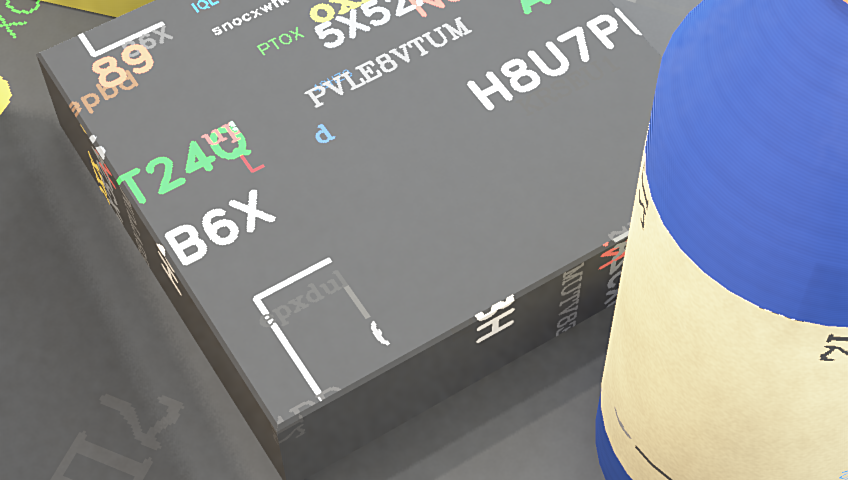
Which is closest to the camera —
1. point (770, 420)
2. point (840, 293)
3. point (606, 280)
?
point (840, 293)

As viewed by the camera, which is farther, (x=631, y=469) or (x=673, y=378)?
(x=631, y=469)

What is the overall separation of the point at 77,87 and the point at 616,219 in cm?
11.6

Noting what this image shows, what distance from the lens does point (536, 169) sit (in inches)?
12.21

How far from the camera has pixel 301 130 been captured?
31.6 centimetres

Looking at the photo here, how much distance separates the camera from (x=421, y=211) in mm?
305

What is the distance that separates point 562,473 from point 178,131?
104 millimetres

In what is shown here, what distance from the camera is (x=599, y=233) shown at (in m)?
0.302

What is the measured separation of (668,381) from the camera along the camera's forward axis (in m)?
0.249

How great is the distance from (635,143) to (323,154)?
6.4 centimetres

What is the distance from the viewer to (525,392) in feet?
1.025

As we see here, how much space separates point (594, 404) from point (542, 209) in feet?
0.135

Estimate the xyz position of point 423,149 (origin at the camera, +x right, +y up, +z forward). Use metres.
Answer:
(0.000, 0.018, 0.313)

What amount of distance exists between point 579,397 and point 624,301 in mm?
58

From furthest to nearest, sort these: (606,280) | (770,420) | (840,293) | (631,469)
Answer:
(606,280) > (631,469) > (770,420) > (840,293)

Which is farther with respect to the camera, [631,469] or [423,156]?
[423,156]

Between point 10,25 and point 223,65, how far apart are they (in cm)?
7.2

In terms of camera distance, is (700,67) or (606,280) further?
(606,280)

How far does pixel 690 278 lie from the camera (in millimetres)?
224

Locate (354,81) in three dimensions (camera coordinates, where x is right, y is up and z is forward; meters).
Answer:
(-0.015, 0.033, 0.323)

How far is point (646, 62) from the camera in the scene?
1.067ft

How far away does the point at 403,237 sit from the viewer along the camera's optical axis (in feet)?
0.989

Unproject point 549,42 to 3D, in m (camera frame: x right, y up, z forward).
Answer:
(0.027, 0.042, 0.328)
